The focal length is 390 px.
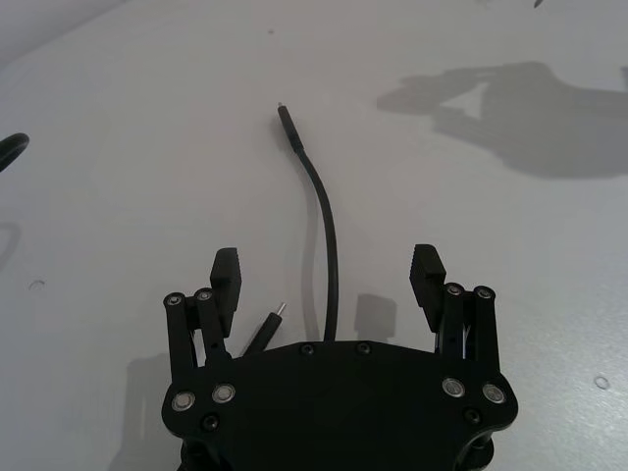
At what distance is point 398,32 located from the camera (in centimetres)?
32.9

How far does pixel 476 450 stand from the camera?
3.68 inches

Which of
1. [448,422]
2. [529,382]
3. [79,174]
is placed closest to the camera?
[448,422]

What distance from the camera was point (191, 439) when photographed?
0.089 meters

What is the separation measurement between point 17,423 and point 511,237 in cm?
27.9

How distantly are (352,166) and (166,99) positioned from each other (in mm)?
164

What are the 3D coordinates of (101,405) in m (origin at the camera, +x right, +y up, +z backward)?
(-0.105, -0.084, -0.190)

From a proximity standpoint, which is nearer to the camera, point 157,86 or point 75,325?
point 75,325

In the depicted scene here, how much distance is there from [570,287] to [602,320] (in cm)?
2.1

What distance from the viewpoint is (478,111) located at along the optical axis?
27.7 centimetres

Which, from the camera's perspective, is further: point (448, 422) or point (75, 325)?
point (75, 325)

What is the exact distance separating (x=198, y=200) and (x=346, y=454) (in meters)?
0.200

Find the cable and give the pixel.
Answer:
(329, 228)

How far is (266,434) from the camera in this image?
0.291 ft

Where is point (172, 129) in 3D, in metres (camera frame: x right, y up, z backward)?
(-0.106, 0.082, -0.290)

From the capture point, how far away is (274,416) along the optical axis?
93mm

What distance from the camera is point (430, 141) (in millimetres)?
267

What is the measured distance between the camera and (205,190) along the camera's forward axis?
256 millimetres
